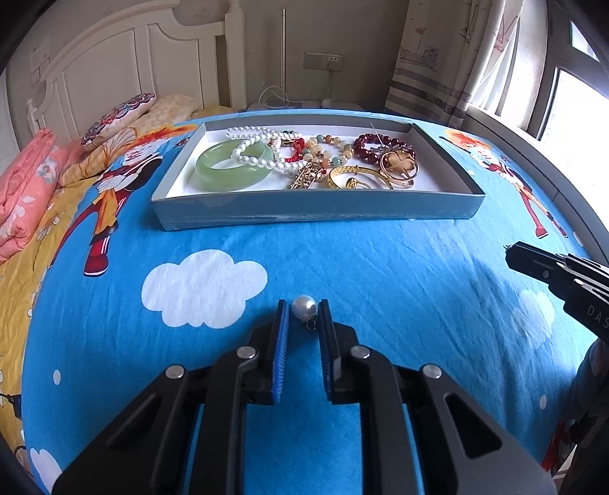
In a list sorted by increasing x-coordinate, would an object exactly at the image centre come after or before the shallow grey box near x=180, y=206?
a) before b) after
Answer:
b) after
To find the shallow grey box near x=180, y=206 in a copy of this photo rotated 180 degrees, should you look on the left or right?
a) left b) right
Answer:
b) right
